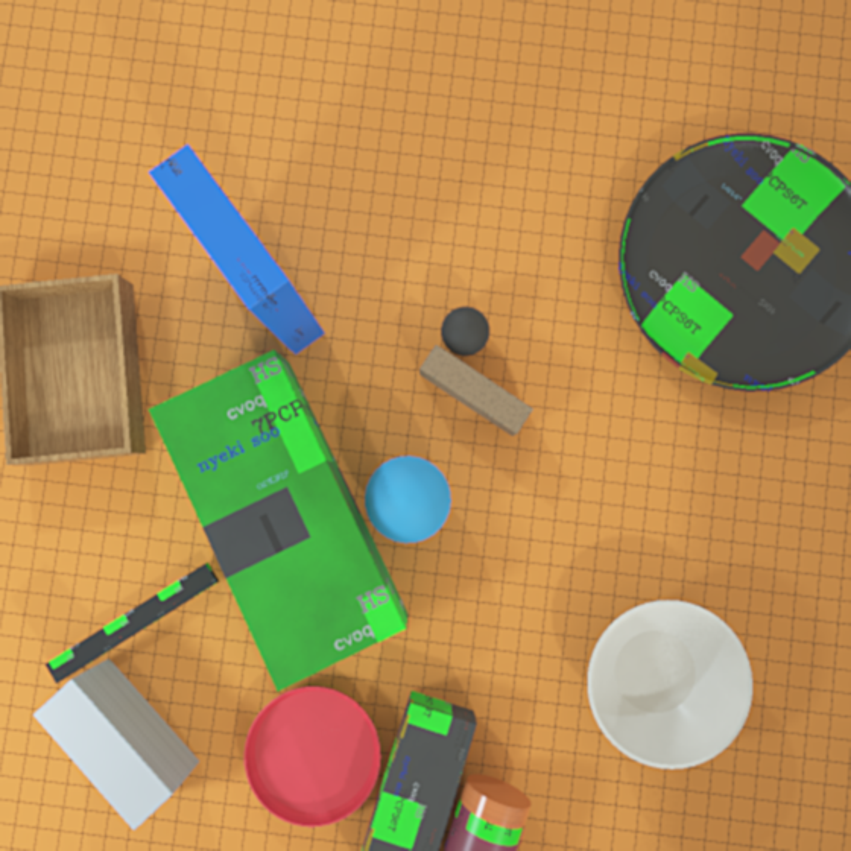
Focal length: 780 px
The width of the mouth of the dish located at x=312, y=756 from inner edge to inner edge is 4 inches.
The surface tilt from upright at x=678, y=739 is 37 degrees.
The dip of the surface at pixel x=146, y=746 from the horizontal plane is 90 degrees.
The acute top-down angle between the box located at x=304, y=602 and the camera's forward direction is 24 degrees.
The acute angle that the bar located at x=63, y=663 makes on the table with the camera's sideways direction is 32 degrees.
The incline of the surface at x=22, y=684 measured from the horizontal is 0 degrees.
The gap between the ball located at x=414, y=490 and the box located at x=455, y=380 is 2 inches.
